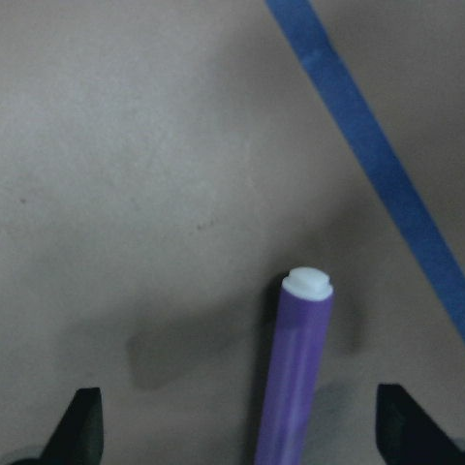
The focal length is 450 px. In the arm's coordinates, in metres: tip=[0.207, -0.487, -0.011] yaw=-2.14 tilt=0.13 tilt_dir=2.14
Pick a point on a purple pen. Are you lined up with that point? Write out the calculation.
Purple pen: pixel (305, 305)
Going straight down, the gripper lands at: (236, 394)
Offset right in the picture ~ 0.022 m
Offset up in the picture ~ 0.039 m
Picture right, in the arm's axes = (cos(yaw), sin(yaw)) = (cos(-2.14), sin(-2.14)) = (-0.539, -0.842)
Picture up, in the arm's axes = (-sin(yaw), cos(yaw)) = (0.842, -0.539)
Move = offset right * picture right + offset up * picture up = 0.022 * (-0.539, -0.842) + 0.039 * (0.842, -0.539) = (0.021, -0.040) m
Goal = tip + move = (0.207, -0.487) + (0.021, -0.040) = (0.228, -0.527) m
Distance to move = sqrt(0.021**2 + (-0.040)**2) = 0.045 m
Lined up (within 0.02 m)? 0.045 >= 0.02, so no
